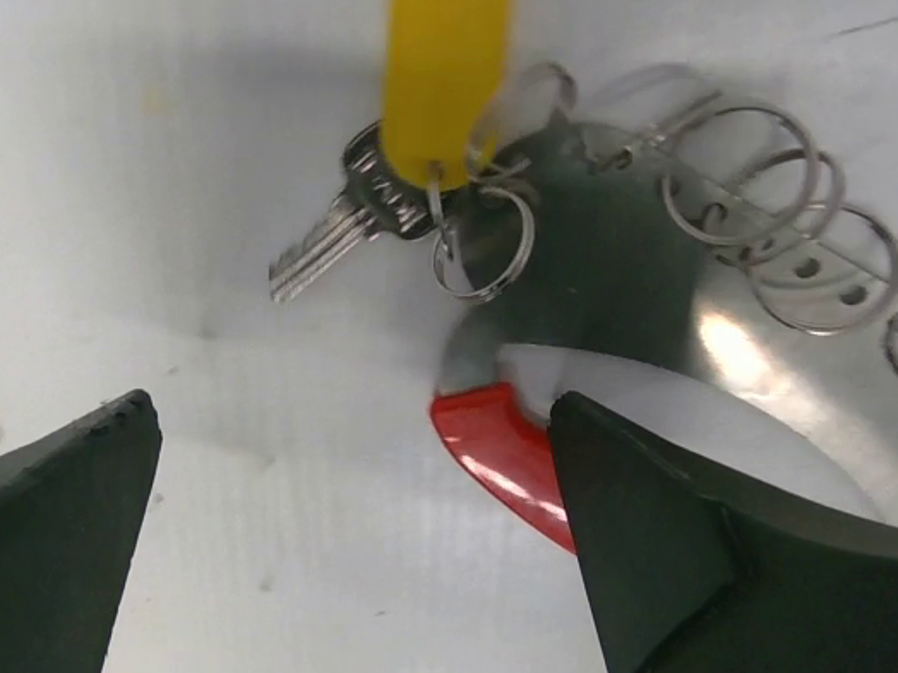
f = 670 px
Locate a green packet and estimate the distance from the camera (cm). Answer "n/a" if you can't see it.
n/a
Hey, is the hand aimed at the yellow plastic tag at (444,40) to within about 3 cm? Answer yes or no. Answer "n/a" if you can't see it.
No
